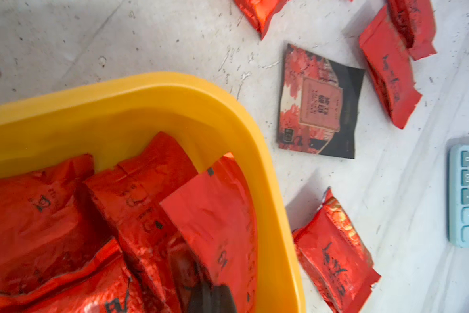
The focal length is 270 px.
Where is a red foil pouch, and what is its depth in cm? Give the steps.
Location: (333, 254)
Opposite edges: (309, 275), (362, 242)
Size in the image = √((362 - 309)² + (275 - 242)²) = 62 px
True size ≈ 5.3 cm
Distance from the camera = focal length · true size / size in the image = 270 · 5.3 / 62 = 23.1 cm
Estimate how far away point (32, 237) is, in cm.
12.1
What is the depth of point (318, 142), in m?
0.23
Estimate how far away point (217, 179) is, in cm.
11.1
